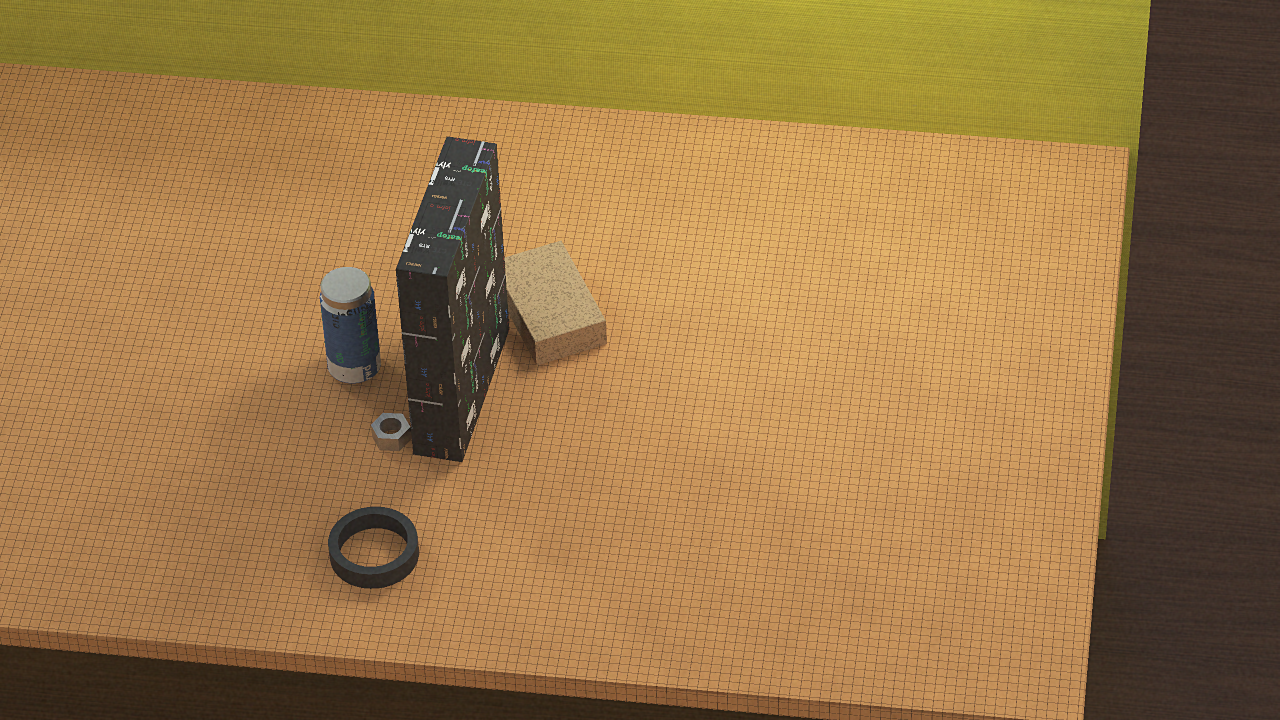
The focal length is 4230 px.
Has the box at pixel x=552, y=304 got more than 7 m of space between it and the camera?
[A] Yes
[B] No
[B] No
Could you estimate how far the spot at pixel x=262, y=508 is from the camera?
[A] 4.67 m
[B] 2.36 m
[A] 4.67 m
Quick one: depth of the spot at pixel x=526, y=300?
[A] 17.77 m
[B] 9.25 m
[C] 34.11 m
[D] 4.82 m
[D] 4.82 m
Now find how far the spot at pixel x=526, y=300 is from the jar at pixel x=350, y=325.
[A] 0.22 m
[B] 0.13 m
[C] 0.38 m
[D] 0.08 m
[A] 0.22 m
Measure the spot at pixel x=100, y=403 to the box at pixel x=552, y=304, straight line.
[A] 0.26 m
[B] 0.52 m
[B] 0.52 m
